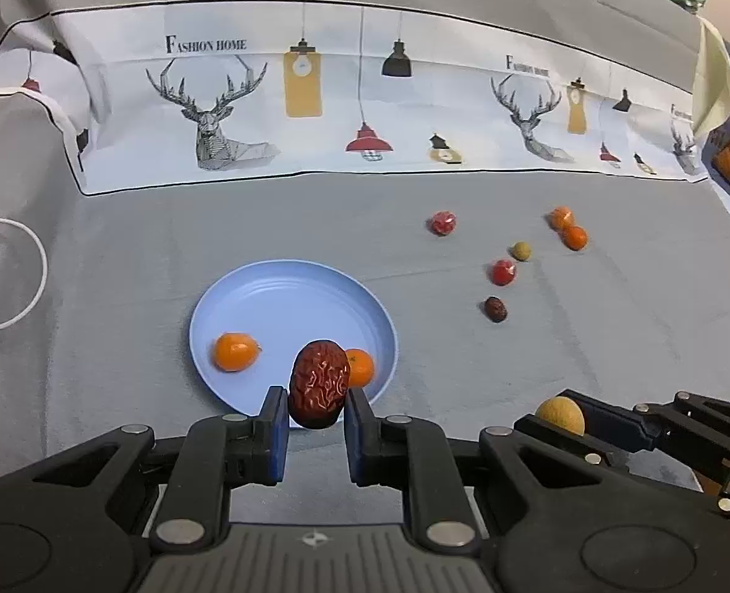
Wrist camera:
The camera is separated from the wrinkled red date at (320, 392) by 0.146 m.
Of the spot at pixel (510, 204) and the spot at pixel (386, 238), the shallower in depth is the spot at pixel (386, 238).
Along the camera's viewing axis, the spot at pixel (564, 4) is 0.742 m out.
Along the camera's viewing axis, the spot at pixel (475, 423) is 0.432 m out.
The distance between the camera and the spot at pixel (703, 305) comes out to 0.653 m.
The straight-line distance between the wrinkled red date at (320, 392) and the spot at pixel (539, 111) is 0.909 m.
